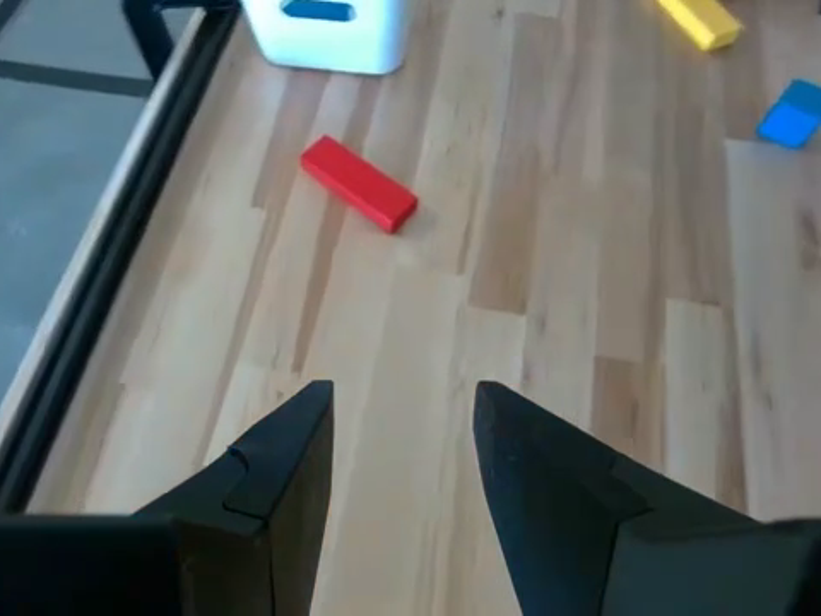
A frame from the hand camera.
Prompt: Sideways move to line up with the blue cube @ [797, 113], please. Measure in cm.
Response: 29.5 centimeters right

Prompt: Sideways move to line up with the red block @ [349, 177], please. Measure in cm.
Response: 2.1 centimeters left

Prompt: Sideways move to line up with the white bin @ [346, 36], please. Measure in cm.
Response: 2.4 centimeters left

Prompt: How far does the arm still need to advance before the fingertips are even with the red block @ [349, 177] in cm?
Response: 31.1 centimeters

Prompt: How far do you have to raise or lower the gripper, in its own frame, to point straight at the white bin @ [346, 36] in cm?
Response: 11.0 centimeters up

Prompt: Tell me the distance between the camera and the blue cube @ [797, 113]. Measure in cm.
Response: 38.6 centimeters

Prompt: How far forward until the jaws are level with the white bin @ [346, 36] in cm?
Response: 37.4 centimeters

